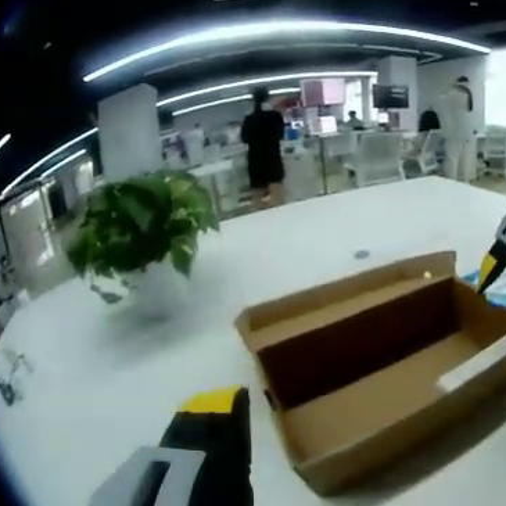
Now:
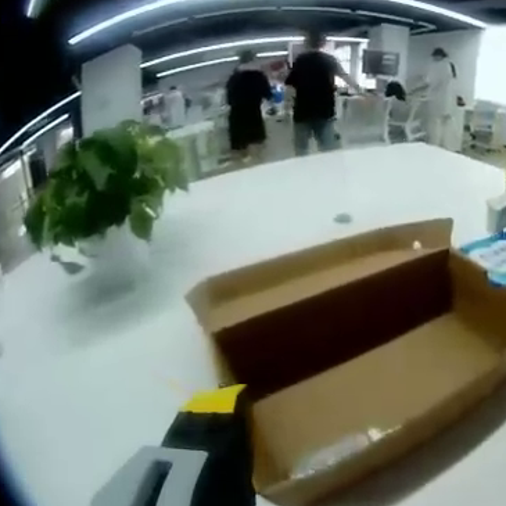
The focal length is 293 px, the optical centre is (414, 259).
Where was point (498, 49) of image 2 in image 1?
[503, 73]
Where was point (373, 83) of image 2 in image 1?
[385, 117]
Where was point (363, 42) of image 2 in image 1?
[373, 75]
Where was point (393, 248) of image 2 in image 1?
[406, 278]
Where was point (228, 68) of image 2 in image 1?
[242, 106]
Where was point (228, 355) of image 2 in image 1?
[268, 370]
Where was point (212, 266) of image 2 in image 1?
[247, 299]
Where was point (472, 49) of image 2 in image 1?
[478, 75]
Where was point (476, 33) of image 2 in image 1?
[480, 59]
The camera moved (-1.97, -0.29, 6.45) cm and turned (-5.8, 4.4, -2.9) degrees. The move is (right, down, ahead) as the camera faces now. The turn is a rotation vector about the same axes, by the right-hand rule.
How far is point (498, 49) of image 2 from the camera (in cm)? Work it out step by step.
Same point in image 1: (503, 73)
Lens distortion: too large to triangulate
Estimated depth ≈ 434.9 cm
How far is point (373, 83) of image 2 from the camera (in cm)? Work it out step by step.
Same point in image 1: (385, 117)
Lens distortion: too large to triangulate
Estimated depth ≈ 329.2 cm
